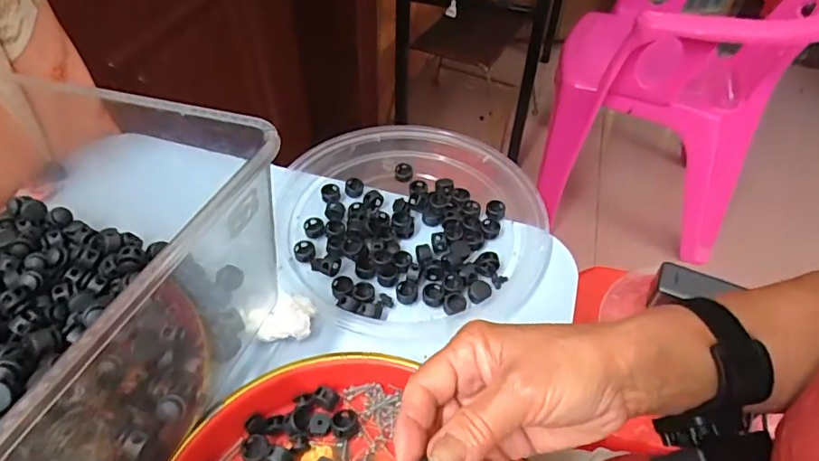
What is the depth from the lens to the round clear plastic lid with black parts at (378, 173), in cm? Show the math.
Edge pixels: (276, 234), (550, 234)
Actual size across the view ≈ 23.8 cm
Size in the image = 550 - 276 = 274 px
Focal length ≈ 530 px
Distance from the camera = focal length * actual size / size in the image = 530 * 23.8 / 274 = 46.0 cm
